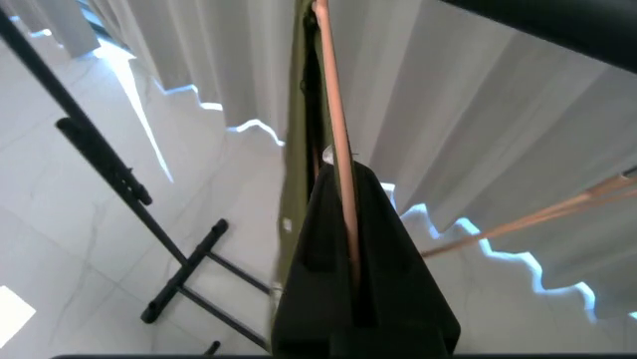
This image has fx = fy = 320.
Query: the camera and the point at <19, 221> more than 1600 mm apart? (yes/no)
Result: no
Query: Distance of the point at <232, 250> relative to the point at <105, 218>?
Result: roughly 491 mm
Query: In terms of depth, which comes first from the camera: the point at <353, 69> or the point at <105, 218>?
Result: the point at <353, 69>
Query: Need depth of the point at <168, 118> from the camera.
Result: roughly 1443 mm
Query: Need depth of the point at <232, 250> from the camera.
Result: roughly 1156 mm
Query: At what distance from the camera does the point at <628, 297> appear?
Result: roughly 1013 mm
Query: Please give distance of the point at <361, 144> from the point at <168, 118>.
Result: roughly 882 mm
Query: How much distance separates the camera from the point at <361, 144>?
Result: roughly 1181 mm
